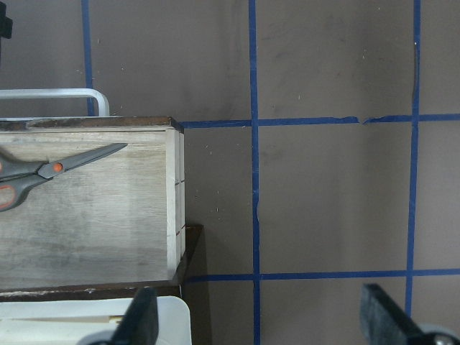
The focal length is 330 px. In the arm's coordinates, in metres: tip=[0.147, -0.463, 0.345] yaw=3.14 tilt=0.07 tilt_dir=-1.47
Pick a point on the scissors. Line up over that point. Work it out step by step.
Scissors: at (19, 176)
Where the gripper would land: (243, 202)
Offset right in the picture: about -0.256 m
Offset up in the picture: about 0.052 m
Picture right, in the arm's axes = (cos(yaw), sin(yaw)) = (cos(3.14), sin(3.14)) = (-1.000, 0.002)
Picture up, in the arm's axes = (-sin(yaw), cos(yaw)) = (-0.002, -1.000)
Move = offset right * picture right + offset up * picture up = -0.256 * (-1.000, 0.002) + 0.052 * (-0.002, -1.000) = (0.256, -0.053) m
New position = tip + move = (0.147, -0.463) + (0.256, -0.053) = (0.403, -0.516) m
Length of the move = sqrt(0.256^2 + (-0.053)^2) = 0.261 m
Lined up to begin with (within 0.02 m)? 0.261 >= 0.02, so no
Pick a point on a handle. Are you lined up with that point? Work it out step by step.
Handle: at (15, 190)
Where the gripper would land: (243, 202)
Offset right in the picture: about -0.259 m
Offset up in the picture: about 0.036 m
Picture right, in the arm's axes = (cos(yaw), sin(yaw)) = (cos(3.14), sin(3.14)) = (-1.000, 0.002)
Picture up, in the arm's axes = (-sin(yaw), cos(yaw)) = (-0.002, -1.000)
Move = offset right * picture right + offset up * picture up = -0.259 * (-1.000, 0.002) + 0.036 * (-0.002, -1.000) = (0.259, -0.037) m
New position = tip + move = (0.147, -0.463) + (0.259, -0.037) = (0.406, -0.500) m
Length of the move = sqrt(0.259^2 + (-0.037)^2) = 0.262 m
Lined up (within 0.02 m)? 0.262 >= 0.02, so no
